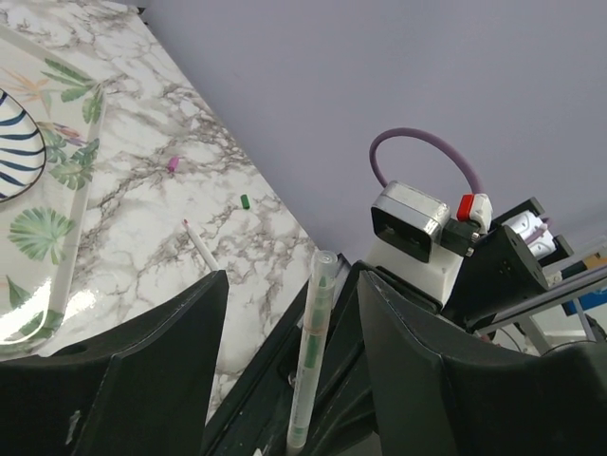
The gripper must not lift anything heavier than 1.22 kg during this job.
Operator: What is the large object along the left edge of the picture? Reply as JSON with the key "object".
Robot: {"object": "tray"}
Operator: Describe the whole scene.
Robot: Dark gripper fingers are in the foreground around a slim, see-through stick with green inside. Behind them is a marble-patterned surface with a patterned tray, a striped dish and a few small items. Robot equipment with cables stands on the right, in front of a plain grey background.
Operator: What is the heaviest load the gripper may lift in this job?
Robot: The gripper may lift at most 1.22 kg.
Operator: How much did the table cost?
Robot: I can't tell what the table cost from a photo.
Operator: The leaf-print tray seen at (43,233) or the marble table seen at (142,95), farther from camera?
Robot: marble table
